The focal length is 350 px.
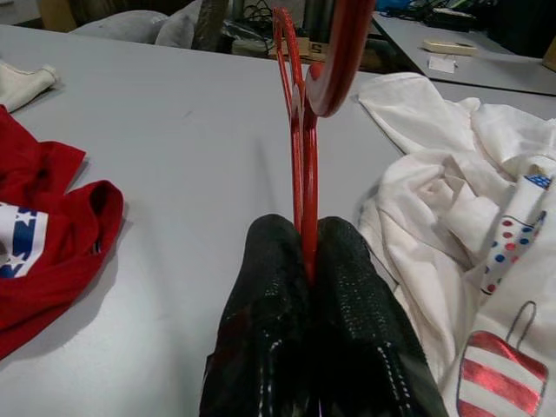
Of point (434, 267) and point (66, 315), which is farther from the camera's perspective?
point (434, 267)

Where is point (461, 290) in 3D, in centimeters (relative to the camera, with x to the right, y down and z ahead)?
(12.1, 5.5, 23.0)

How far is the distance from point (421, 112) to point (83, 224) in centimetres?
40.5

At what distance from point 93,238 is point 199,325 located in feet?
0.31

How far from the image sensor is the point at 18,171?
0.25 metres

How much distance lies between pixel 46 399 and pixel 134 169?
0.20 metres

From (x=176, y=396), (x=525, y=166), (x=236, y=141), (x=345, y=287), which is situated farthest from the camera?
(x=236, y=141)

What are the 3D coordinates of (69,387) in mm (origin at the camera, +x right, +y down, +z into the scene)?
(-106, 92, 180)

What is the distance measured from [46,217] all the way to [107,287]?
0.209ft

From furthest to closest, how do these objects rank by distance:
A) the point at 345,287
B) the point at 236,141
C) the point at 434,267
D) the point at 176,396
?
the point at 236,141, the point at 434,267, the point at 176,396, the point at 345,287

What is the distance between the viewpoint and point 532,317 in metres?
0.18

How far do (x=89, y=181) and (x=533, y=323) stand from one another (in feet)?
1.09

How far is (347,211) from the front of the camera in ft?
1.03

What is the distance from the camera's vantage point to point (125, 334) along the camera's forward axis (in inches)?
8.03

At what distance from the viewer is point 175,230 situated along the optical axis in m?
0.27

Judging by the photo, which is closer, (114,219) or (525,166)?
(114,219)

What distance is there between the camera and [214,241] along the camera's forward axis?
26.8 centimetres

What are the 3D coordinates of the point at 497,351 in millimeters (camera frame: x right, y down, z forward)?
(112, 73, 178)

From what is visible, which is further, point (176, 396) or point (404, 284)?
point (404, 284)

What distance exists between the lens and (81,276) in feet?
0.69

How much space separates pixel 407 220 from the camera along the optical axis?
27.3 centimetres

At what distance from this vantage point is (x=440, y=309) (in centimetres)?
21.0

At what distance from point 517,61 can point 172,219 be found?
921 millimetres
